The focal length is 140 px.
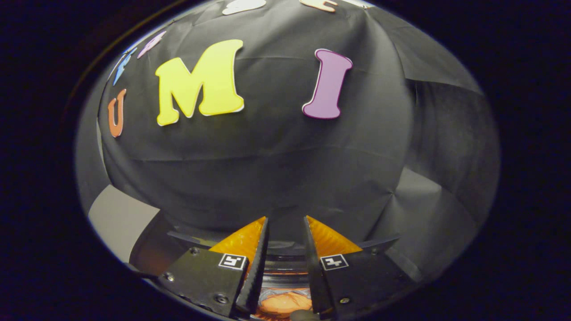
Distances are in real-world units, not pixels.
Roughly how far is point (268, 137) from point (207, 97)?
0.697ft

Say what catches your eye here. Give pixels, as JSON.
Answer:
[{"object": "washing machine", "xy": [285, 263]}, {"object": "pale desk", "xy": [117, 218]}]

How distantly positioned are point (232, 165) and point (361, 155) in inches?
15.73

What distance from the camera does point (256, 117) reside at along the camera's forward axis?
34.4cm

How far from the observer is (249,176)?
1.414ft

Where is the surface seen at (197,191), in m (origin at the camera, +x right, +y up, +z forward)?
(-0.343, -0.122, 0.444)

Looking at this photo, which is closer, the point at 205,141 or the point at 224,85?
the point at 224,85

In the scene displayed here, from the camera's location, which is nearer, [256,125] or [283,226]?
[256,125]

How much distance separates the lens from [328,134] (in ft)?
1.258

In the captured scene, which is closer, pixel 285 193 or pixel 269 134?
pixel 269 134

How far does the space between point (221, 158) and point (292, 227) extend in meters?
0.430

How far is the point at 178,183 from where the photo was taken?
1.387ft

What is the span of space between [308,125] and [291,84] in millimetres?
133

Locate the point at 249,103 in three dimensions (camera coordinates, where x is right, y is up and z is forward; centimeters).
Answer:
(-10.1, 17.0, 32.0)

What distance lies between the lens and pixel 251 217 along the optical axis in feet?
1.726

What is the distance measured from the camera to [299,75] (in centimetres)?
29.2

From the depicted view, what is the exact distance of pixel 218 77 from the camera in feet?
0.870

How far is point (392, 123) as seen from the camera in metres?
0.369
